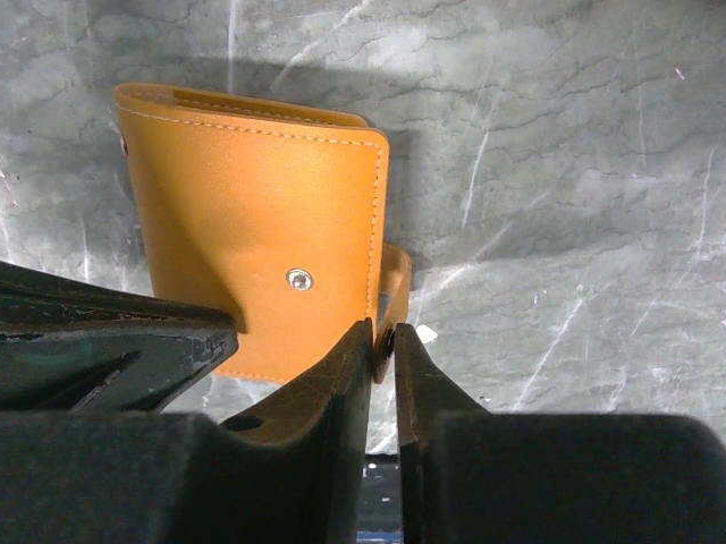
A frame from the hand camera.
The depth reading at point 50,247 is 7.5 inches.
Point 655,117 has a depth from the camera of 5.1 inches.
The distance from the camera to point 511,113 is 5.4 inches.
